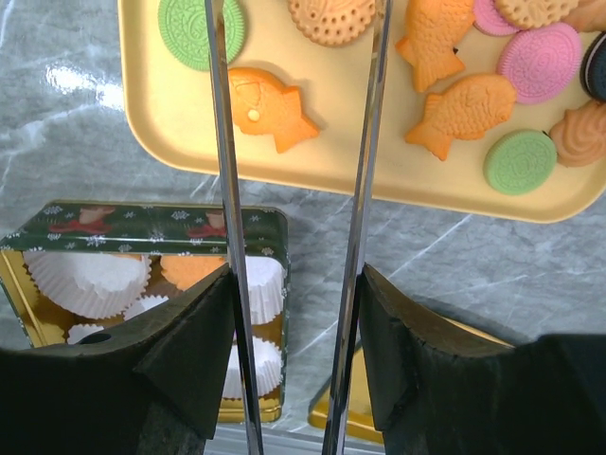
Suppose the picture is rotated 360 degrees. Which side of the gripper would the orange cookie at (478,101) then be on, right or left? right
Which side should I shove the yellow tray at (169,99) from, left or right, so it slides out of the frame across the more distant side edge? left
